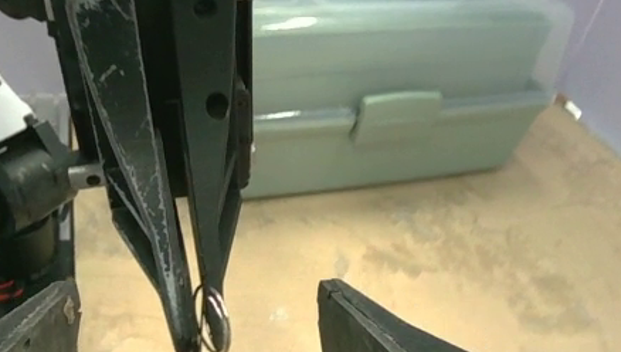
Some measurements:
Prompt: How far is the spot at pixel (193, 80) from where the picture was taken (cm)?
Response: It's about 20.0 cm away.

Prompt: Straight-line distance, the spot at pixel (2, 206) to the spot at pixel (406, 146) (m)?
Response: Approximately 0.428 m.

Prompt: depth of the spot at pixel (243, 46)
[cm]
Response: That's 23.5 cm.

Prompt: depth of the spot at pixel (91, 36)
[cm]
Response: Approximately 18.8 cm.

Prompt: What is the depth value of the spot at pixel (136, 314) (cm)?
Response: Maybe 53.2 cm.

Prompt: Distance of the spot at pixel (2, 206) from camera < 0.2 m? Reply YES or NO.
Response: NO

